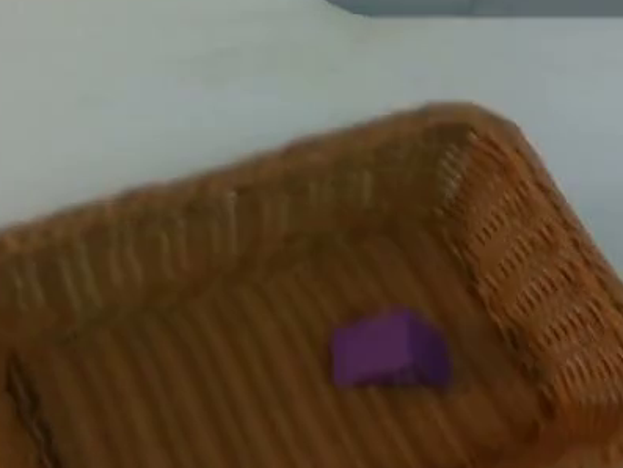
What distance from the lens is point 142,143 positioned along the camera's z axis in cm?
54.2

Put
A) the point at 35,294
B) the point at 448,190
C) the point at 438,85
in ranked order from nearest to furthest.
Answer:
the point at 35,294
the point at 448,190
the point at 438,85

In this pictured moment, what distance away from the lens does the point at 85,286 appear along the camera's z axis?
457 mm

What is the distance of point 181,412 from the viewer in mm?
454

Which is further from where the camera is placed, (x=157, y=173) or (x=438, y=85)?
(x=438, y=85)

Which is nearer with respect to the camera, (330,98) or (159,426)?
(159,426)

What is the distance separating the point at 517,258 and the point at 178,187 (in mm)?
180

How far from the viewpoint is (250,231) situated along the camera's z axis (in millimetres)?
489

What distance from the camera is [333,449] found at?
459mm

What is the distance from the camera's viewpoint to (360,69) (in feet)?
1.984

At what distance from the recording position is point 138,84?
564mm

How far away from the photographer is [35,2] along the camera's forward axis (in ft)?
1.906

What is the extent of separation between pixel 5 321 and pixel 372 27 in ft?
1.017

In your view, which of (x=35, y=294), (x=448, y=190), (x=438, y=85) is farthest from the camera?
(x=438, y=85)

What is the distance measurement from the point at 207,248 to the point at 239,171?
4.7 centimetres

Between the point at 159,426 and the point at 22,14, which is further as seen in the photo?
the point at 22,14

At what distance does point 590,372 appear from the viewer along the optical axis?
0.473m

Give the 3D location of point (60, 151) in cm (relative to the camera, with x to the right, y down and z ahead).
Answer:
(-13.7, -4.5, 52.8)

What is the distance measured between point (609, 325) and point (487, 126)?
119mm

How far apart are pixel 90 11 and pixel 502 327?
0.306 metres

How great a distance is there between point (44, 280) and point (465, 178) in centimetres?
22.6

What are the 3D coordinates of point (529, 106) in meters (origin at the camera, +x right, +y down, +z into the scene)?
(0.137, -0.080, 0.618)

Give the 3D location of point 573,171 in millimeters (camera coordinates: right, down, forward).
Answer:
(159, -37, 595)
